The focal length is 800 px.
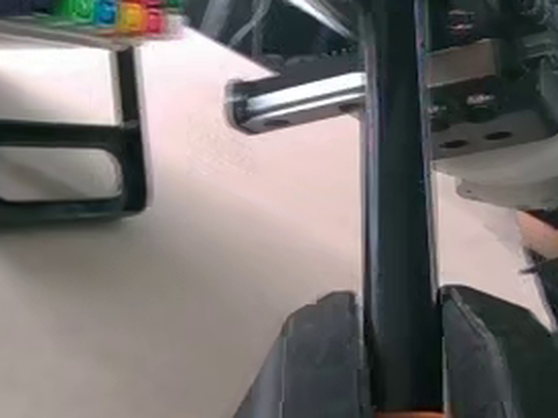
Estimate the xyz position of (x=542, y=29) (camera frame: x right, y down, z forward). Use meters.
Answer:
(0.051, -0.035, 0.155)

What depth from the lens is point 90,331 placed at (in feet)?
0.847

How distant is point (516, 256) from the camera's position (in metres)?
0.508

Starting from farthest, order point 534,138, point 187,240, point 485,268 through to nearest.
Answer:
point 485,268, point 187,240, point 534,138

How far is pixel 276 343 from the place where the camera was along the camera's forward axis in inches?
3.21

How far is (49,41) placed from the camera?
290mm

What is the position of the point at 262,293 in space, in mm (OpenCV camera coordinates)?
(-7, 35, 327)

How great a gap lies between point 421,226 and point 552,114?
0.101m

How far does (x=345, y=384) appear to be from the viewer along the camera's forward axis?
0.231ft

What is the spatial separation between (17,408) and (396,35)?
155 mm

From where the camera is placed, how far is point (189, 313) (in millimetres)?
294

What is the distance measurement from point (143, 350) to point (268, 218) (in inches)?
5.20

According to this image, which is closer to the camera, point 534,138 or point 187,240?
point 534,138

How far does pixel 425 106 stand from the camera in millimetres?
110

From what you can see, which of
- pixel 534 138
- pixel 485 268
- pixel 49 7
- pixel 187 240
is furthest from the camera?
pixel 485 268

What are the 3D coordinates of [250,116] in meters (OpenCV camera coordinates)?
(-0.006, -0.021, 0.187)

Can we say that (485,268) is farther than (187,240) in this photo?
Yes

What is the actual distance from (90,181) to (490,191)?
17.5cm

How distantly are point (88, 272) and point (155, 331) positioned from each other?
1.31 inches

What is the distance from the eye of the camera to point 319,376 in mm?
72

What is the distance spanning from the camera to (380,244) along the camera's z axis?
0.096 metres

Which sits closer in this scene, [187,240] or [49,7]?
[49,7]

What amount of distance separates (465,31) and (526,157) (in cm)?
6.0
